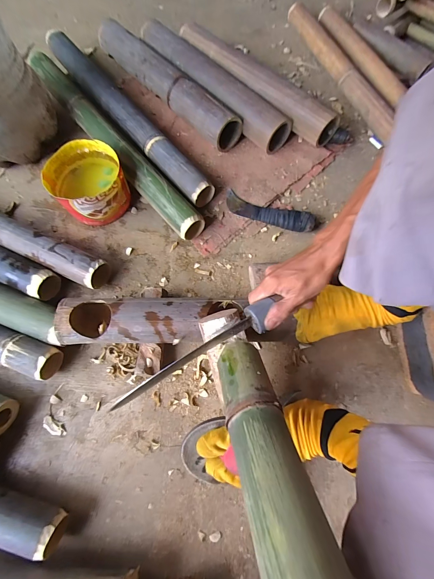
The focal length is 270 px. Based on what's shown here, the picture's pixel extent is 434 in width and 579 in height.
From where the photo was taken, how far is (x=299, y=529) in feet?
0.655

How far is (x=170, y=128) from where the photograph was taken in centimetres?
70.0

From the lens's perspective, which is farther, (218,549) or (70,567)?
(218,549)

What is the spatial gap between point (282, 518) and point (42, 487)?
0.442 meters

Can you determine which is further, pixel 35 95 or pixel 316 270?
pixel 35 95

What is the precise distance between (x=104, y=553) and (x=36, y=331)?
1.222 feet

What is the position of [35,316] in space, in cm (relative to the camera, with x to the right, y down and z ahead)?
(-32.6, 4.9, 48.9)

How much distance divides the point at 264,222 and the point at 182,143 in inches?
11.68

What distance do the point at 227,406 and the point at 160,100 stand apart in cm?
76.3

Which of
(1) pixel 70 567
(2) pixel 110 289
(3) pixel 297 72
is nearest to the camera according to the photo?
(1) pixel 70 567

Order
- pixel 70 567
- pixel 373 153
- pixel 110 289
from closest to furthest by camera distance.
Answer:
pixel 70 567
pixel 110 289
pixel 373 153

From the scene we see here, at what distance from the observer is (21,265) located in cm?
52.5

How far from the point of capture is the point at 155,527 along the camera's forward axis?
444 mm

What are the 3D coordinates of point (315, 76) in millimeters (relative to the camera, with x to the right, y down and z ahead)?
(270, -587, 750)

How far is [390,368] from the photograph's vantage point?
522mm

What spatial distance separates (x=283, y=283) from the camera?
0.345 metres

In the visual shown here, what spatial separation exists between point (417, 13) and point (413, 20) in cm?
1.8

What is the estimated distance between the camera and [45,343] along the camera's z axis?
49.1 centimetres

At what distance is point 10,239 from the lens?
54.1cm

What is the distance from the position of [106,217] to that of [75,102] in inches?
12.25

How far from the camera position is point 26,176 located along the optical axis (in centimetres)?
65.7

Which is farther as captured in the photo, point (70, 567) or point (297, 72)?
point (297, 72)

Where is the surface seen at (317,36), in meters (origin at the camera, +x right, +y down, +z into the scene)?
(0.264, -0.666, 0.717)
